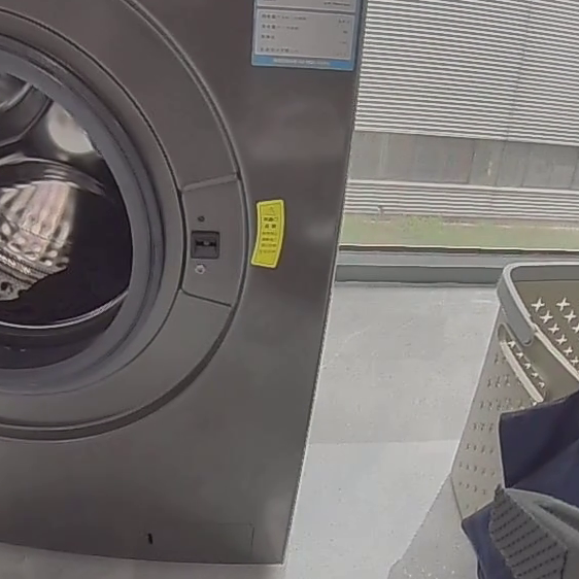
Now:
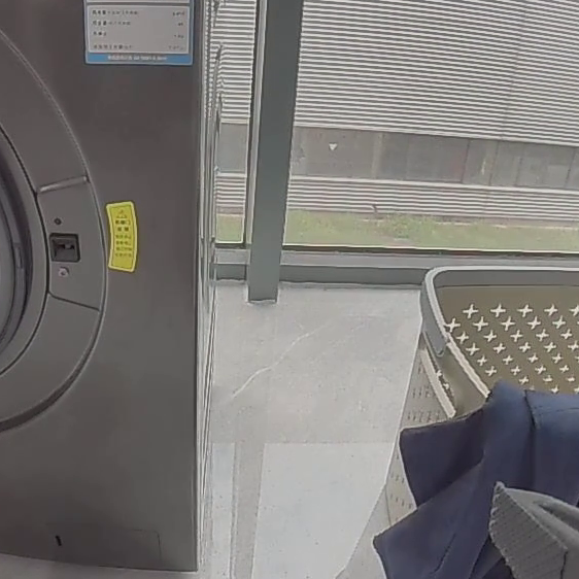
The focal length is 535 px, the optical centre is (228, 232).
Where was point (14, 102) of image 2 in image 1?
[170, 101]
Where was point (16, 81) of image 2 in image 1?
[175, 80]
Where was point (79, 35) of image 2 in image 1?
[247, 38]
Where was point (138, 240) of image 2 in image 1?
[283, 237]
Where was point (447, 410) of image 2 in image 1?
[534, 396]
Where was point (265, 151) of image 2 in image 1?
hidden
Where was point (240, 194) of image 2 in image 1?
hidden
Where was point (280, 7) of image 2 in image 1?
hidden
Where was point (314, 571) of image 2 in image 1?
[392, 559]
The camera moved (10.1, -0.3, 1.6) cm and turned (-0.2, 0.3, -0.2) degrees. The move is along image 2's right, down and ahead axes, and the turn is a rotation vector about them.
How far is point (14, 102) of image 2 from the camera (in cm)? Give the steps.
Same point in image 1: (170, 101)
Lens distortion: too large to triangulate
Estimated depth ≈ 33.8 cm
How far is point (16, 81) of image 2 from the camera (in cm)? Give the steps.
Same point in image 1: (175, 80)
Lens distortion: too large to triangulate
Estimated depth ≈ 32.9 cm
